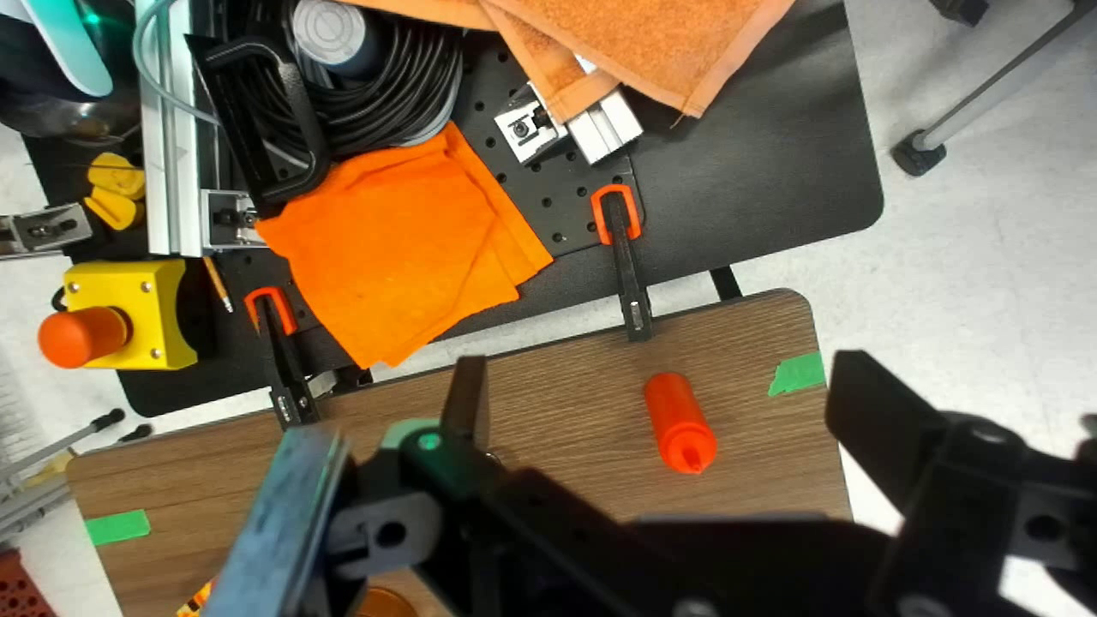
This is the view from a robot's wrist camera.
the upright red squeeze bottle at (676, 420)_width:
3.4 cm
